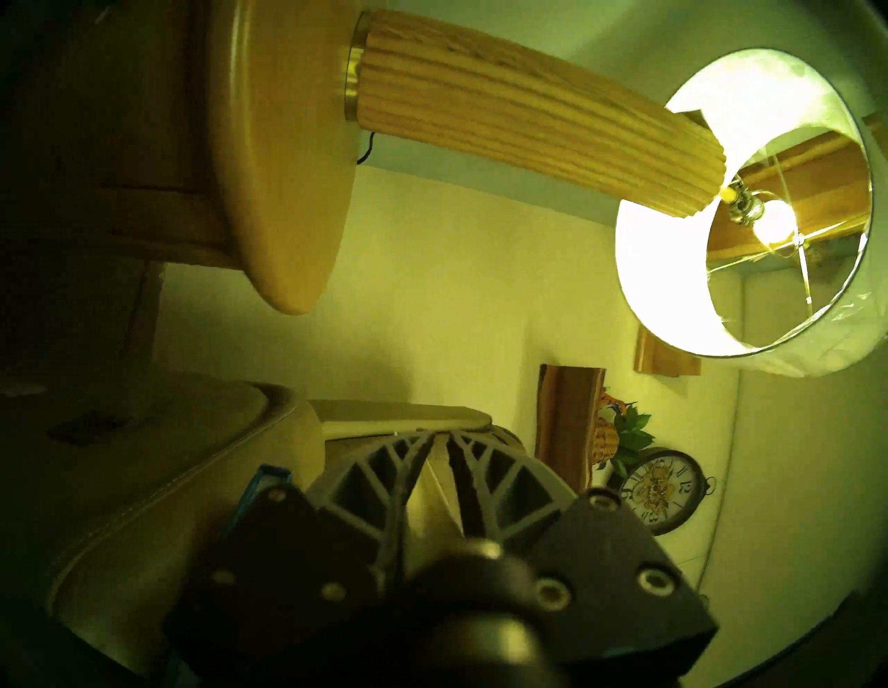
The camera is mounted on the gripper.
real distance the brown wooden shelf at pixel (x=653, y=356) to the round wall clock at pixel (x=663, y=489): 58.3 cm
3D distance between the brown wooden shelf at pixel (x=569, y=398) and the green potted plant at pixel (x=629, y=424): 24.7 cm
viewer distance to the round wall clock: 132.2 cm
